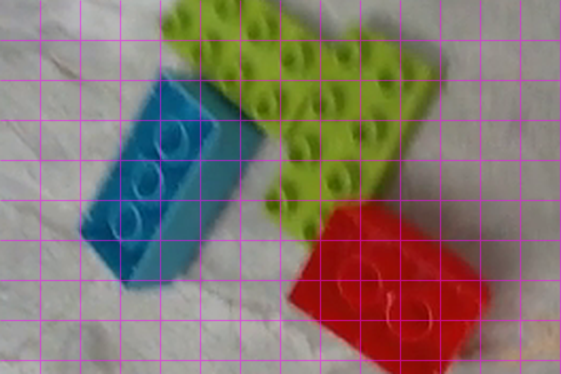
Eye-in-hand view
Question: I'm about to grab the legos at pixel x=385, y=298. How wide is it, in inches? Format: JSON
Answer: {"estimate_in": 1.9}

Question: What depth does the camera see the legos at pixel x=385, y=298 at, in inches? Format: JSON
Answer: {"estimate_in": 8.4}

